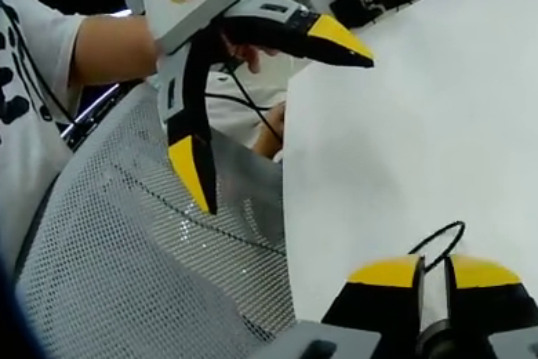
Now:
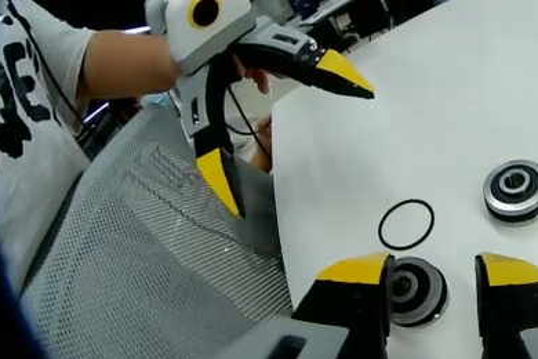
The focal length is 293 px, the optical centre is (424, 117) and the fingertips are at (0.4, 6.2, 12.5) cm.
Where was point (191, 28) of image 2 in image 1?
[169, 2]
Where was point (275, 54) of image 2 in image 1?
[264, 25]
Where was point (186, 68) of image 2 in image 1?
[166, 47]
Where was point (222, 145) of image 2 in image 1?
[196, 132]
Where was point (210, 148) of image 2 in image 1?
[182, 135]
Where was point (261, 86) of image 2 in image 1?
[251, 65]
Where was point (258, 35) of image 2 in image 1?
[245, 6]
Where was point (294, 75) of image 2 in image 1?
[286, 48]
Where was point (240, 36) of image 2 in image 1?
[225, 9]
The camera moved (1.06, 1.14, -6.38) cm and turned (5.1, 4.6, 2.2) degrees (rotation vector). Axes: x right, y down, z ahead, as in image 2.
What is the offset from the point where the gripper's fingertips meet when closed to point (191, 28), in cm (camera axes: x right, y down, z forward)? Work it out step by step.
Match in image 1: (169, 2)
Lens distortion: too large to triangulate
Depth by eye ≈ 15.6 cm
Right of the camera ≈ -17.1 cm
Down from the camera ≈ -6.6 cm
From the fingertips = (right, down, depth) - fingertips = (-17.1, -6.6, 15.6) - (0.4, 6.2, 12.5) = (-17.5, -12.8, 3.1) cm
Between the fingers? no
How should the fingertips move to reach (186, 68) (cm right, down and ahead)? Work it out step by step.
Match in image 1: (166, 47)
Lens distortion: too large to triangulate
Depth by eye ≈ 17.1 cm
Right of the camera ≈ -18.7 cm
Down from the camera ≈ -3.9 cm
From the fingertips = (right, down, depth) - fingertips = (-18.7, -3.9, 17.1) - (0.4, 6.2, 12.5) = (-19.1, -10.1, 4.6) cm
Between the fingers? no
